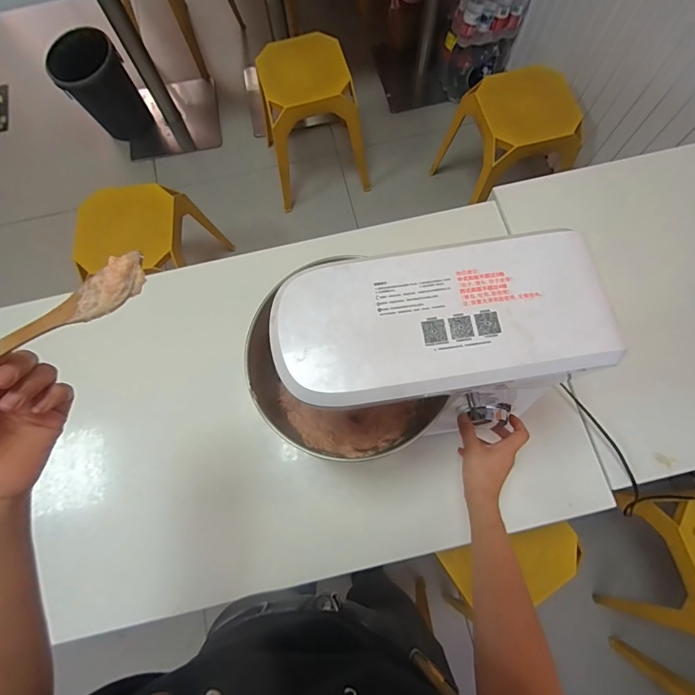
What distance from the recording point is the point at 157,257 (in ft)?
3.764

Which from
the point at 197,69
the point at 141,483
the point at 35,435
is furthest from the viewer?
the point at 197,69

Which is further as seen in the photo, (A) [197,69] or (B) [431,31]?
(A) [197,69]

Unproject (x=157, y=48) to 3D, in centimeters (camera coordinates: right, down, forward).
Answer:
(-97.0, -153.3, 203.6)

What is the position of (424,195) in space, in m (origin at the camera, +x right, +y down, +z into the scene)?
(0.327, -0.648, 1.698)

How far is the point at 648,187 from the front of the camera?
80.7 centimetres

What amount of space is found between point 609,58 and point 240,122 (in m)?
1.455

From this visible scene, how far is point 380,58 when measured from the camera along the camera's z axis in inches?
80.59

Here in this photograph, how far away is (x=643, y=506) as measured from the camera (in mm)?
1003

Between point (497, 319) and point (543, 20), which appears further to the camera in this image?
point (543, 20)

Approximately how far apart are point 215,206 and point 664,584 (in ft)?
6.939

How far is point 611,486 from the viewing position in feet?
2.119

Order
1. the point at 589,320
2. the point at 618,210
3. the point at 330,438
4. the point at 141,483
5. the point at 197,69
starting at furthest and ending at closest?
the point at 197,69 → the point at 618,210 → the point at 141,483 → the point at 330,438 → the point at 589,320

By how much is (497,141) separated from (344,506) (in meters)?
1.168

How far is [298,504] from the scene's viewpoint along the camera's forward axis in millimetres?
648

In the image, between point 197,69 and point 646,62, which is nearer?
point 646,62

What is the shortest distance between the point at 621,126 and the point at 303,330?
4.531 ft

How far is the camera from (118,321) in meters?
0.748

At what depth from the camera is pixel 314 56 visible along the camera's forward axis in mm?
1289

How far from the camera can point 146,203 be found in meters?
1.097

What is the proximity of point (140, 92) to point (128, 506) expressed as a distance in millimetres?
1865

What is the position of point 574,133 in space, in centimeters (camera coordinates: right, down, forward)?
(69.4, -65.6, 121.7)

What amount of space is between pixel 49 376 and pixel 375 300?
277 mm
